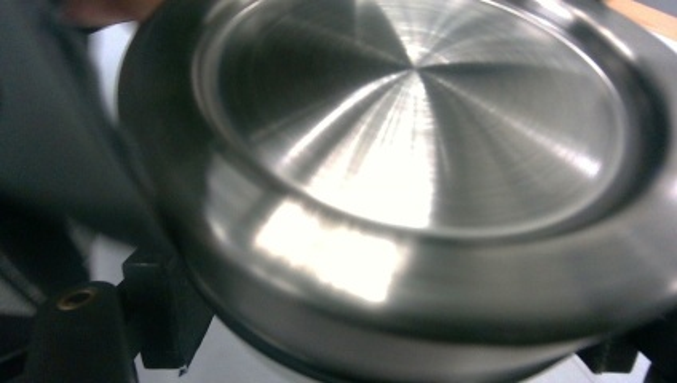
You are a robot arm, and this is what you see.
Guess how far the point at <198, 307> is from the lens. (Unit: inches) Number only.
3.0
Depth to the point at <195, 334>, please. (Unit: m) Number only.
0.075
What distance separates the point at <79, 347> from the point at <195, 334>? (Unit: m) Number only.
0.026
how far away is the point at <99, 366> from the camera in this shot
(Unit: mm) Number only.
49
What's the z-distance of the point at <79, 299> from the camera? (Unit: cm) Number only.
6.4
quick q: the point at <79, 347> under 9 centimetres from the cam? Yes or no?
yes
